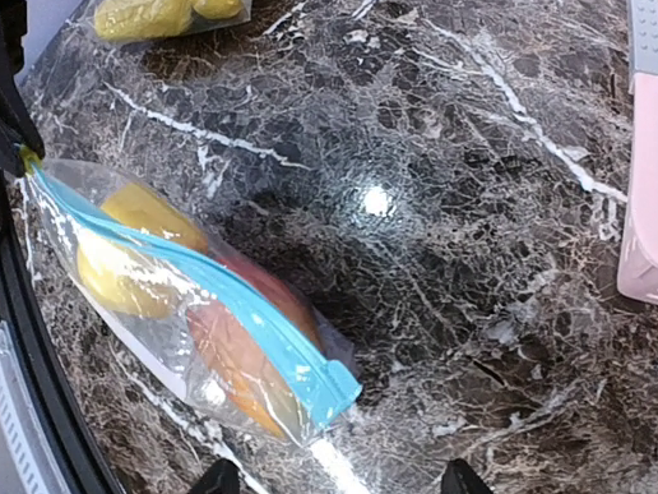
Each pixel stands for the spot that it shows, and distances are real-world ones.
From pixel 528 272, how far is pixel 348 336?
0.300 ft

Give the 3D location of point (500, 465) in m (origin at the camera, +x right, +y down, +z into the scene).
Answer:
(0.076, 0.096, 0.166)

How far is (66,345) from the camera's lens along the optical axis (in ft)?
0.981

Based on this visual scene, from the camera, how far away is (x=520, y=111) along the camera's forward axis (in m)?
0.206

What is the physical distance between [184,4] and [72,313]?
26.2 cm

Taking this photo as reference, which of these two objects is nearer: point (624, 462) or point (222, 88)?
point (624, 462)

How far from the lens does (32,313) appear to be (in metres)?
0.332

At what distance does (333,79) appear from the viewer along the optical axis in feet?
0.854

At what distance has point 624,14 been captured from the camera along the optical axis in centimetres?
19.4

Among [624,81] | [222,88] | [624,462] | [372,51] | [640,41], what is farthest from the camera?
[222,88]

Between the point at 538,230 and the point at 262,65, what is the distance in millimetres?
214

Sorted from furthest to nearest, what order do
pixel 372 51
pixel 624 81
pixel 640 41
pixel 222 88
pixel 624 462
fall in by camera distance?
1. pixel 222 88
2. pixel 372 51
3. pixel 624 81
4. pixel 624 462
5. pixel 640 41

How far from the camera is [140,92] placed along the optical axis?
0.344 metres

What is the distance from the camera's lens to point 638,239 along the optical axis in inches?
3.84

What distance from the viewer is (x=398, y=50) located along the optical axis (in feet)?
0.810

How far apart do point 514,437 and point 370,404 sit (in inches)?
2.73

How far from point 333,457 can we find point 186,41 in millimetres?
340

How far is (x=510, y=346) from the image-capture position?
0.590 ft

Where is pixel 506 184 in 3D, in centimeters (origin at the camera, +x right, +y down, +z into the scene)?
(8.7, -3.1, 20.0)

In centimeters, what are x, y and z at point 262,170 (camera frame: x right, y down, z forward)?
(-4.1, -4.7, 26.2)

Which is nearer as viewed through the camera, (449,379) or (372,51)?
(449,379)

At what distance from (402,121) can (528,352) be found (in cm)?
13.7

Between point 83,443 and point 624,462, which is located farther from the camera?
point 83,443
